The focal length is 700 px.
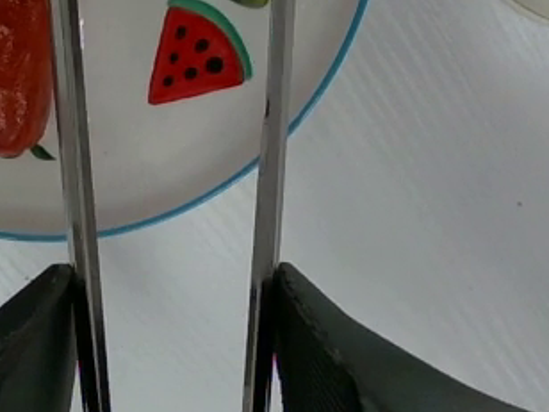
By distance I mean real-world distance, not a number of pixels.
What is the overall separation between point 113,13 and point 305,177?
0.291 feet

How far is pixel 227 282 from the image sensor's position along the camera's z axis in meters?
0.27

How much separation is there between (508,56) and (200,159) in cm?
11.1

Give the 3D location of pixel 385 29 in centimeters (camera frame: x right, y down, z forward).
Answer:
(3.6, -5.9, 23.9)

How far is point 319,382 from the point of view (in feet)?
0.34

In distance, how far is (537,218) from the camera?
0.27m

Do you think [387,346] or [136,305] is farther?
[136,305]

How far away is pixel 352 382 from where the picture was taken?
3.42 inches

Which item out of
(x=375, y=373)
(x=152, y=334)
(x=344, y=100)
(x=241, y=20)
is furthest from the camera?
(x=152, y=334)

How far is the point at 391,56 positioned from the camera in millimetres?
243

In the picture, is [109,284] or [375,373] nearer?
[375,373]

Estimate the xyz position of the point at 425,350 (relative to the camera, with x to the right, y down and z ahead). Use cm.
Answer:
(5.8, 5.7, 28.8)

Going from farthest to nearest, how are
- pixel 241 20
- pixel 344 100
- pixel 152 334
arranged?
pixel 152 334 > pixel 344 100 > pixel 241 20

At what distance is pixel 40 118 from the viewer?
0.21m

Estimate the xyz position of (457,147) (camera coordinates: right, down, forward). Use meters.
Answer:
(0.064, -0.021, 0.259)

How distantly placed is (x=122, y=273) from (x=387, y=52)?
12.3 cm

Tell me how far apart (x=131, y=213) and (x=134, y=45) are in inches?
2.24

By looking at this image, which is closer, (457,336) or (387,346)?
(387,346)

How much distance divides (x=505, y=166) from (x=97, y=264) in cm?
15.2

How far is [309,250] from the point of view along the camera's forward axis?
0.27 m

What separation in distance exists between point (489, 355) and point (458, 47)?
0.410 feet

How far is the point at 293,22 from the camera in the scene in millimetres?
225

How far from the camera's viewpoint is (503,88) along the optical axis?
0.831ft
